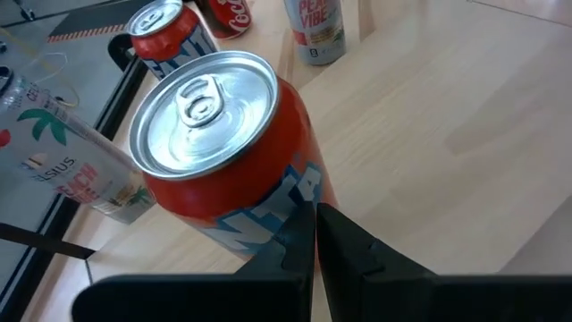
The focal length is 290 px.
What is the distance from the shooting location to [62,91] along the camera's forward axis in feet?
7.222

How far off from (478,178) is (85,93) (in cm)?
255.2

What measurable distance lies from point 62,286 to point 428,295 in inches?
13.75

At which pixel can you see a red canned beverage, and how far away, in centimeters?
(223, 152), 8.7 centimeters

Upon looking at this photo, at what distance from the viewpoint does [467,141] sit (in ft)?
0.640

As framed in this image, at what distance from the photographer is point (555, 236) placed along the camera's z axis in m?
0.191

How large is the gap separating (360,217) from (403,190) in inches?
1.33

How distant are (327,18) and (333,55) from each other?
44 millimetres

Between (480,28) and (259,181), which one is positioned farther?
(480,28)

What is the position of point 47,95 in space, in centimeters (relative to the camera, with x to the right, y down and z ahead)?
(-17.0, -4.8, 20.3)

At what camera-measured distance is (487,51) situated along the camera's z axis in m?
0.231

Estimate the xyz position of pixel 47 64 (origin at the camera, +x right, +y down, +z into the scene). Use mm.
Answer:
(-2107, -865, 2508)

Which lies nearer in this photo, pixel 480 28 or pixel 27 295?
pixel 480 28

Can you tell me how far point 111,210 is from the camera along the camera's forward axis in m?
0.263

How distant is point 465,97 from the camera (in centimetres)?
21.3

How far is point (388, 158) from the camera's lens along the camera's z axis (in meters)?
0.204

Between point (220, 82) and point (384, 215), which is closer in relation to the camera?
point (220, 82)

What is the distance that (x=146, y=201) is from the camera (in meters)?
0.280
